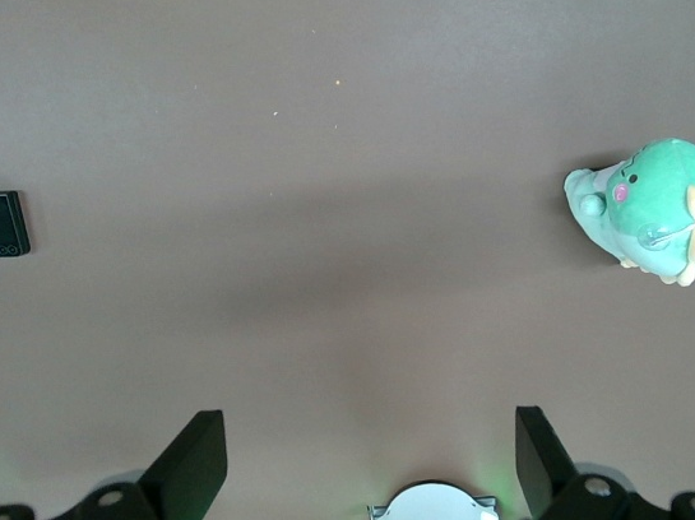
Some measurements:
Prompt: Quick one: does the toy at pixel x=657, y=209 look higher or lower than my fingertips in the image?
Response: The toy at pixel x=657, y=209 is higher in the image.

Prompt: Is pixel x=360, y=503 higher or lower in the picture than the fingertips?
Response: Pixel x=360, y=503 is lower in the picture.

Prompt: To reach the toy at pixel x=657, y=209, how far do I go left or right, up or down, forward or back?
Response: Move the gripper 22.9 cm right, 5.4 cm up and 26.0 cm forward.

